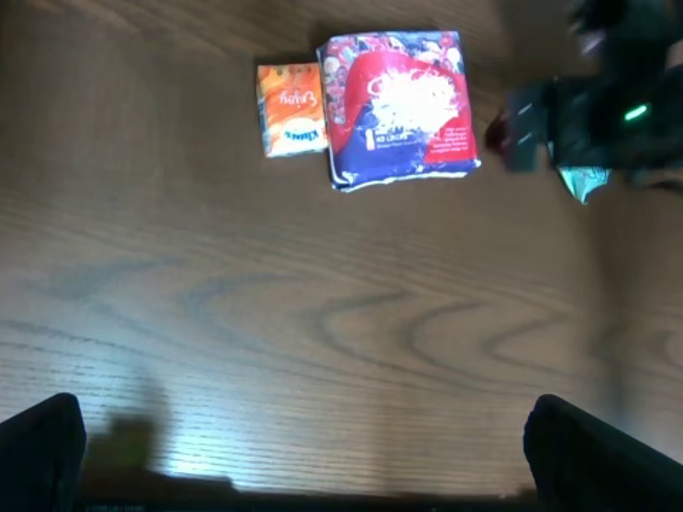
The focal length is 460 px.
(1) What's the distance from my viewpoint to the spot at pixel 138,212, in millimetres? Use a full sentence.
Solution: The z-distance from the camera to the spot at pixel 138,212 is 379mm.
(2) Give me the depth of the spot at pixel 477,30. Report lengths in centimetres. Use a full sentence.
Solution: The z-distance from the camera to the spot at pixel 477,30 is 48.6cm.
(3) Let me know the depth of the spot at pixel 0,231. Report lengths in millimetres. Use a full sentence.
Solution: The spot at pixel 0,231 has a depth from the camera of 344mm.
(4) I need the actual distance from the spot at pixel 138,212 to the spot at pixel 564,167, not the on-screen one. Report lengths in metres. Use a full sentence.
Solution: The distance of the spot at pixel 138,212 from the spot at pixel 564,167 is about 0.335m.
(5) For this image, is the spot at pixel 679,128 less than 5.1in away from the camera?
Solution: Nope.
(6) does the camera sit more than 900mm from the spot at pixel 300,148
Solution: Nope.
